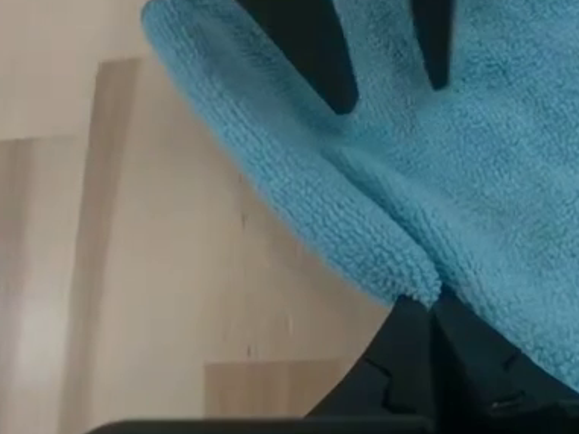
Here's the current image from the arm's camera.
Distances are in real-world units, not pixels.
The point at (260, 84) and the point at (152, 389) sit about 9.1 centimetres from each other.
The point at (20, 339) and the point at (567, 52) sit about 18.1 centimetres from each other.
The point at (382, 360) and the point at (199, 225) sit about 9.3 centimetres from each other.
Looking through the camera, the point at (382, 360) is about 7.1 centimetres away.
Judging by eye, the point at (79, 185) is 16.8 centimetres from the camera.
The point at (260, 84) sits 14.4 centimetres from the camera.
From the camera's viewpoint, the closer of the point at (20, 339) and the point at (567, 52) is the point at (567, 52).
